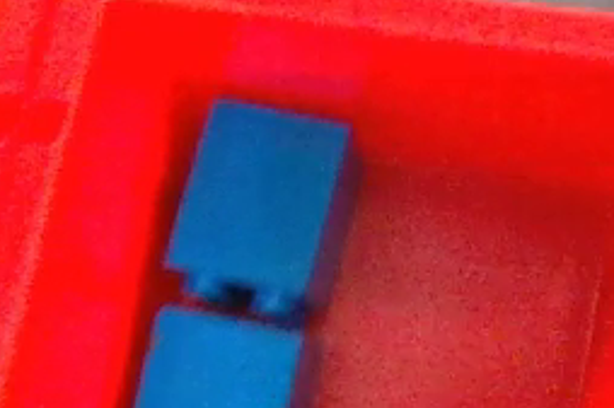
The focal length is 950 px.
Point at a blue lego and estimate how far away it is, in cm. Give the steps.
Position in the image: (269, 189)
Edge pixels: (239, 306), (286, 113)
Span in the image = sqrt((286 - 239)^2 + (306 - 113)^2) = 199 px
Physical span ≈ 4.3 cm
Depth = focal length * physical span / span in the image = 950 * 4.3 / 199 = 20.5 cm
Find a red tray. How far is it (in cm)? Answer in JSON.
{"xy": [520, 322], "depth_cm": 22.0}
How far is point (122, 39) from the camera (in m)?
0.175
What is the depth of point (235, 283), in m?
0.202
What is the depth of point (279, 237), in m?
0.200
